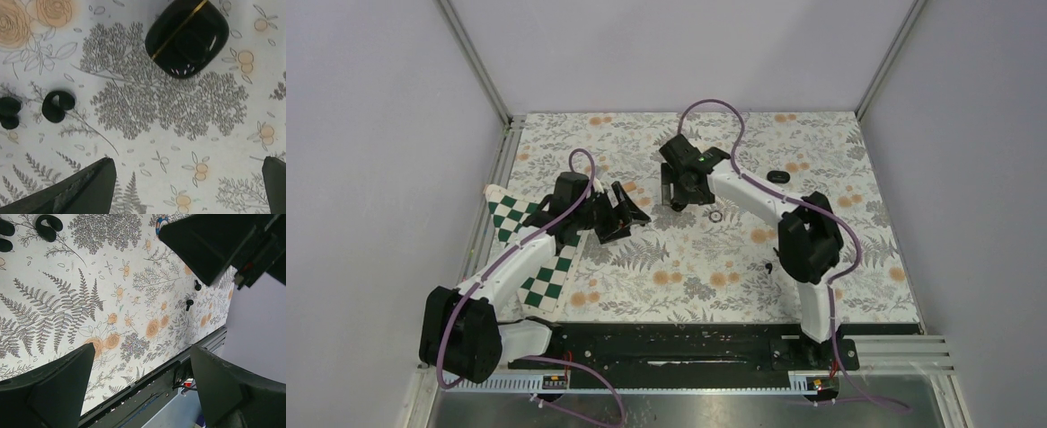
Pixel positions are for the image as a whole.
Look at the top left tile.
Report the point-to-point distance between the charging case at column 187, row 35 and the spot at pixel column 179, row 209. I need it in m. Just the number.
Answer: 0.153
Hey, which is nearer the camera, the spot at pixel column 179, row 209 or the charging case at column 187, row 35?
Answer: charging case at column 187, row 35
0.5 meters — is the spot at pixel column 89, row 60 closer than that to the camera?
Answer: Yes
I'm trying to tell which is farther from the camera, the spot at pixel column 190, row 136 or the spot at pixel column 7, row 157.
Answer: spot at pixel column 7, row 157
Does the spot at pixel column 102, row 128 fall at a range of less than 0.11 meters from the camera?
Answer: No
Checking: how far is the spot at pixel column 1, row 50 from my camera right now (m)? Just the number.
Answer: 0.251
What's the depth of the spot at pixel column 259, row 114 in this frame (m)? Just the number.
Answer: 0.218
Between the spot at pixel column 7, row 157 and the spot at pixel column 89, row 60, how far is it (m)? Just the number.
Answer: 0.122
